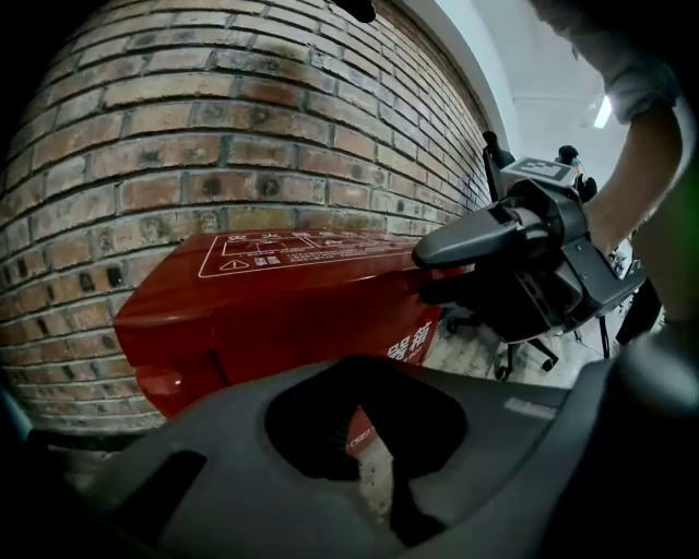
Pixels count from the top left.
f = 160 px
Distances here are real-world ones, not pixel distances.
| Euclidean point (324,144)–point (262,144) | 11.9 centimetres |
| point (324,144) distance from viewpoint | 26.8 centimetres |
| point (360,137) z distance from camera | 30.4 centimetres |
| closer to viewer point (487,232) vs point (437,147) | point (487,232) |
